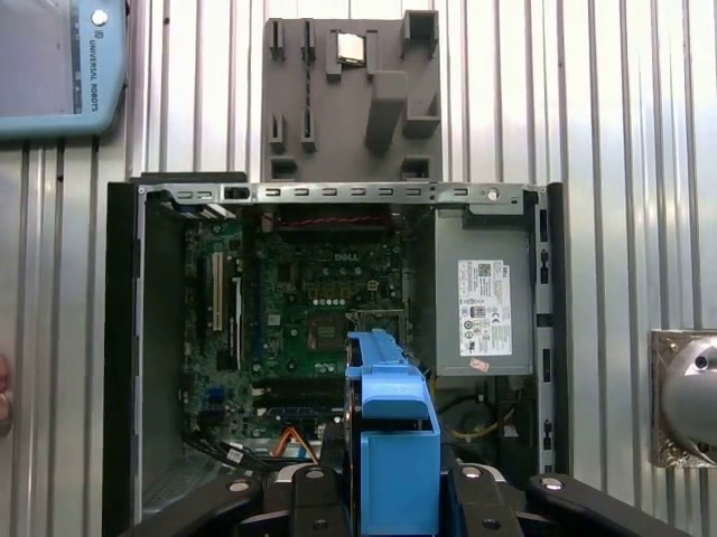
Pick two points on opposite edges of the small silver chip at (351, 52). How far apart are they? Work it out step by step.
Actual size: about 3.6 cm
Edge pixels: (351, 34), (351, 64)
Apparent size = 64 - 34 = 30 px
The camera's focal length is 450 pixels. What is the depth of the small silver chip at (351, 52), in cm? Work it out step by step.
Distance = focal length * actual size / apparent size = 450 * 3.6 / 30 = 54.0 cm
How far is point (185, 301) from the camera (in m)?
0.492
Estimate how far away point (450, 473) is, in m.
0.115
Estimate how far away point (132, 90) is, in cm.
52.4
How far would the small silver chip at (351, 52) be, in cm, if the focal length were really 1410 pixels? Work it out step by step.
Distance = focal length * actual size / apparent size = 1410 * 3.6 / 30 = 169.2 cm
